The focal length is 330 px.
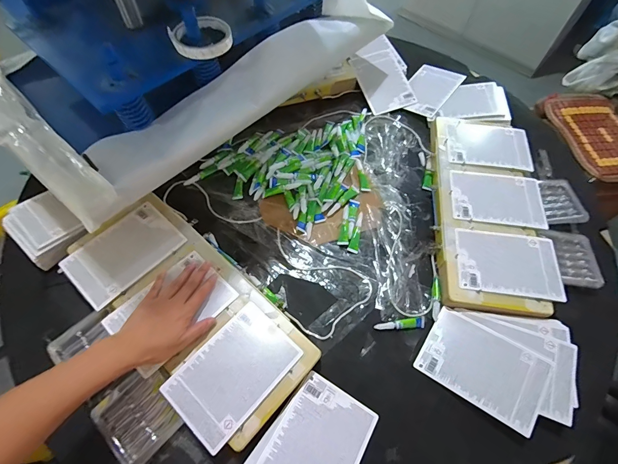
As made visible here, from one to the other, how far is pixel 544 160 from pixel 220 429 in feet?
2.676

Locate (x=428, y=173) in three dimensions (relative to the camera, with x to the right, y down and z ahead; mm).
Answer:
(248, -121, 690)

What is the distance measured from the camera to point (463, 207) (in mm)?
619

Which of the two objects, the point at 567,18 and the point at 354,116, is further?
the point at 567,18

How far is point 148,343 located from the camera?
43.0 cm

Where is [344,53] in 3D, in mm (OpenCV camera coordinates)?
(75, -377, 706)

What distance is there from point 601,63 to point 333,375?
1.384 m

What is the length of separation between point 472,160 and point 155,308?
634 mm

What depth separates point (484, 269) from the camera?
558mm

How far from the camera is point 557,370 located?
48.6cm

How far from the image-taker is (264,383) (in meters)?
0.463

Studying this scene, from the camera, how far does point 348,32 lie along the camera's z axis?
650mm

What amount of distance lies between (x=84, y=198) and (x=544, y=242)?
0.735 m

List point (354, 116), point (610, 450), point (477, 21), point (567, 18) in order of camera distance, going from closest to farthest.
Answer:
point (354, 116) → point (610, 450) → point (567, 18) → point (477, 21)

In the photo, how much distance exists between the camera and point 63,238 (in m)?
0.566

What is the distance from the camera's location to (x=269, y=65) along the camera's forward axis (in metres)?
0.570

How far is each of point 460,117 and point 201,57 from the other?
1.833 feet

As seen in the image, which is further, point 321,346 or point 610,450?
point 610,450

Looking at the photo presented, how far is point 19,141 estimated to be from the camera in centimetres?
51.5

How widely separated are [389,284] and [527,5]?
7.458 ft

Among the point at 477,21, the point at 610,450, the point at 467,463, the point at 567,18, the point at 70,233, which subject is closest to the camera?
the point at 467,463

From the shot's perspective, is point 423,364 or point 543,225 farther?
point 543,225

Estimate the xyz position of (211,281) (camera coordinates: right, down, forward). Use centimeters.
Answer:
(-15.5, 7.8, 52.8)
